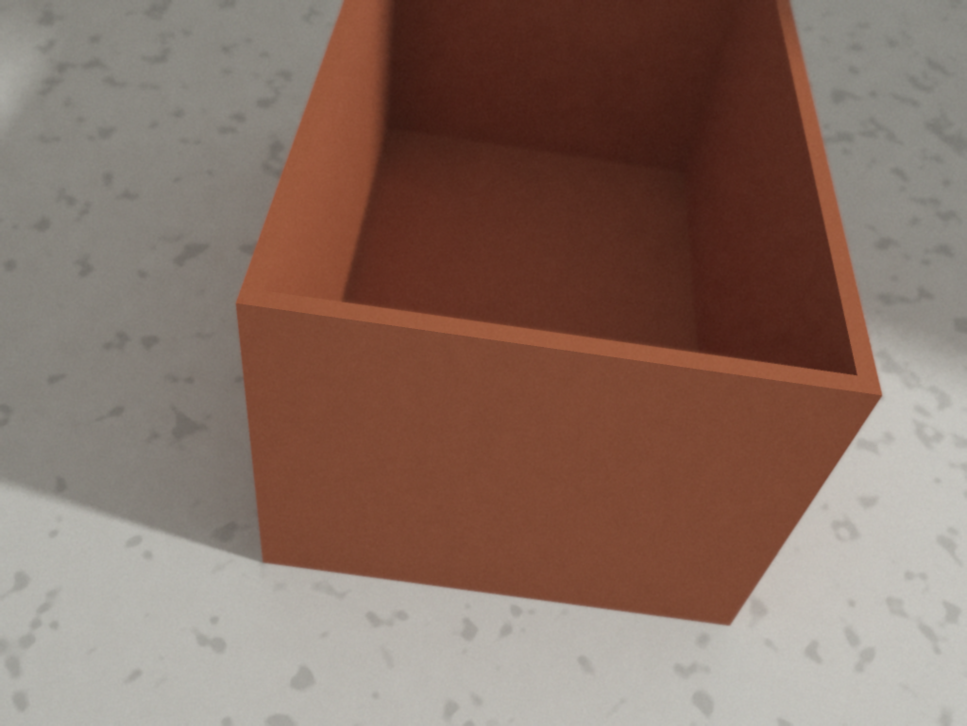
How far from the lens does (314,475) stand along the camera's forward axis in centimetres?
18.9

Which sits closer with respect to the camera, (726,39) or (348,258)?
(348,258)

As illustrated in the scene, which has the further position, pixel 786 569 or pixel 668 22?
pixel 668 22

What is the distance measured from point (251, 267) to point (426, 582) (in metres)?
0.088

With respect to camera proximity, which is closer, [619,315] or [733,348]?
[733,348]

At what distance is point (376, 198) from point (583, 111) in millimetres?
70

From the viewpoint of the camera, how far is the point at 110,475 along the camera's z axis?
0.741 feet

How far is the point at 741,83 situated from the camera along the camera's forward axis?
0.262m

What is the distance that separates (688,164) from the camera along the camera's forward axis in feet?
1.032

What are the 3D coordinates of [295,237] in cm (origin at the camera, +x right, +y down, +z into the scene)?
(-3.4, -2.3, 17.9)

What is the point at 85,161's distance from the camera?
29.5cm

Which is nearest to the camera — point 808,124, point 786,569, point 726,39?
point 808,124

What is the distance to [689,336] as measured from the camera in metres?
0.272

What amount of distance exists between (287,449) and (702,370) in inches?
3.03

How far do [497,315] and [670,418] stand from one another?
4.25 inches

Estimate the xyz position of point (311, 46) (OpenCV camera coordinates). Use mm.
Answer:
(-61, -111, 348)

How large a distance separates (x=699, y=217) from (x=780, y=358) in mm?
99

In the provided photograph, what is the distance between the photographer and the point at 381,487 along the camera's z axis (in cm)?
19.0

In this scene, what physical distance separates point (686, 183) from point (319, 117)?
0.158m

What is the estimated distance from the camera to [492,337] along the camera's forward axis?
157 millimetres

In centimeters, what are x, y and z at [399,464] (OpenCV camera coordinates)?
(-1.5, 1.9, 18.4)

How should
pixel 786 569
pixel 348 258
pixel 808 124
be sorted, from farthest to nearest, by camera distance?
1. pixel 348 258
2. pixel 786 569
3. pixel 808 124

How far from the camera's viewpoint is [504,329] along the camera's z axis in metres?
0.158
